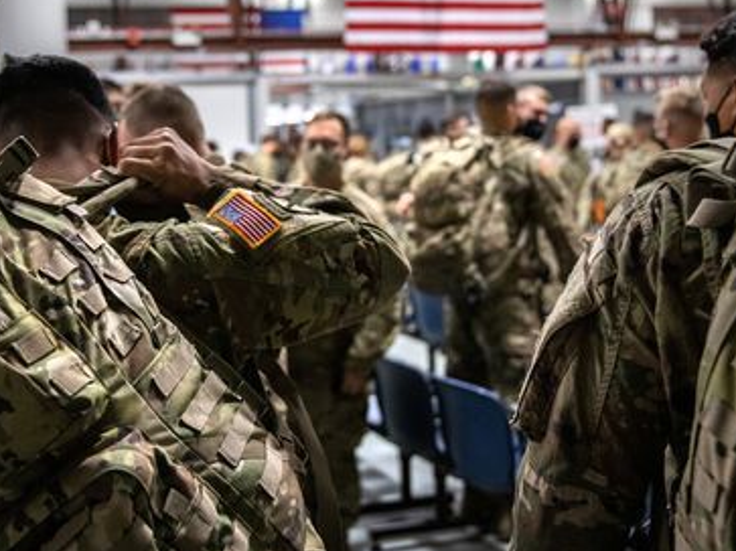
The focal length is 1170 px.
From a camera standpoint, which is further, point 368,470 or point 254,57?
point 254,57

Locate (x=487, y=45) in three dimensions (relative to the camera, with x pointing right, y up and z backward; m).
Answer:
(0.84, 1.61, -8.23)

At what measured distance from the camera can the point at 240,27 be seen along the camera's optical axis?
9.66m

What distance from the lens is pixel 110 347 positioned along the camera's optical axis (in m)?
1.68

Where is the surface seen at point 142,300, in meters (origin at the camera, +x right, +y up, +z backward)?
(-0.35, -0.04, -1.79)

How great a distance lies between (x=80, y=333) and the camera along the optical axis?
1618 millimetres

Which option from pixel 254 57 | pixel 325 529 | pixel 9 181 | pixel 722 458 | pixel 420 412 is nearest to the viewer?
pixel 722 458

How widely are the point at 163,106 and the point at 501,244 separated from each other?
3138mm

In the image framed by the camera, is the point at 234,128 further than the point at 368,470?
Yes

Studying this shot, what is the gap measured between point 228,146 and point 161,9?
22.7 feet

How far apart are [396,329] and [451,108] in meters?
14.7

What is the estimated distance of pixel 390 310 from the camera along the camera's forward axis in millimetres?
4634

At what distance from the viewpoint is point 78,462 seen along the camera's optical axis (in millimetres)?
1551

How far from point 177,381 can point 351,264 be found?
55 centimetres

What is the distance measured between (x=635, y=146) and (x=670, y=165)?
6.58 metres

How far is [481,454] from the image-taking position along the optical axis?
446 centimetres

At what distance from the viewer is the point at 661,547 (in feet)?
5.25

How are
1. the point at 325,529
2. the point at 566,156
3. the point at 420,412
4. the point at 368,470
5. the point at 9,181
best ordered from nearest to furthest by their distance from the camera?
the point at 9,181
the point at 325,529
the point at 420,412
the point at 368,470
the point at 566,156

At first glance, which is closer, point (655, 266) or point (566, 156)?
point (655, 266)

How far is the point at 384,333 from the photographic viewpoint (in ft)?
14.7

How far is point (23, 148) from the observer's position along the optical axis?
1688 millimetres

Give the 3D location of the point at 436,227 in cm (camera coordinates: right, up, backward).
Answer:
(34, 23, -577)

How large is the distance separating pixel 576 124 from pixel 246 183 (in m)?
8.66
